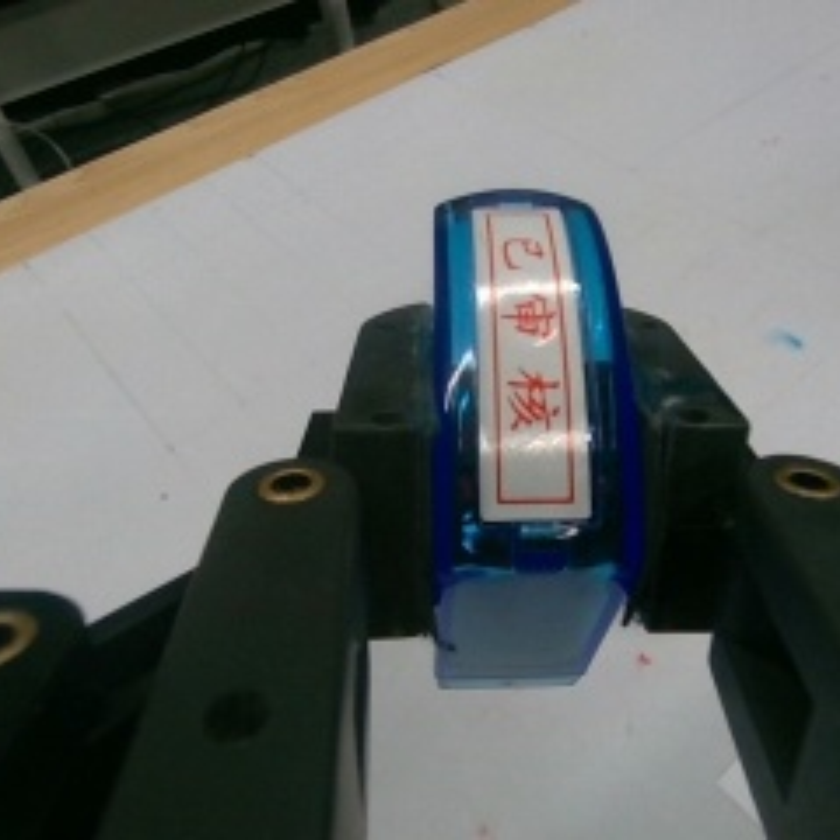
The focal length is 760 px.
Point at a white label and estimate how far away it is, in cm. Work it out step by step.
Position in the image: (533, 393)
Endpoints: (480, 367), (582, 364)
Span in pixels = sqrt((582 - 480)^2 + (367 - 364)^2) = 102 px
Physical span: about 1.2 cm
Depth = focal length * physical span / span in pixels = 760 * 1.2 / 102 = 8.9 cm
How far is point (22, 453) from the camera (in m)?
0.272
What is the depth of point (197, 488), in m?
0.256
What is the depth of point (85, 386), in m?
0.292
